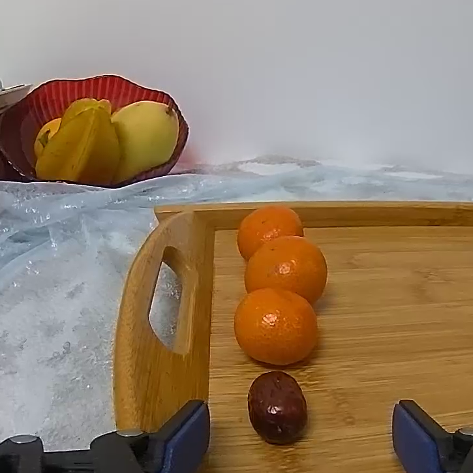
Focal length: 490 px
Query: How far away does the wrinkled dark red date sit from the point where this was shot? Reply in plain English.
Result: It's about 17 cm away.
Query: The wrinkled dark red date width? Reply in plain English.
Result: About 2 cm across.
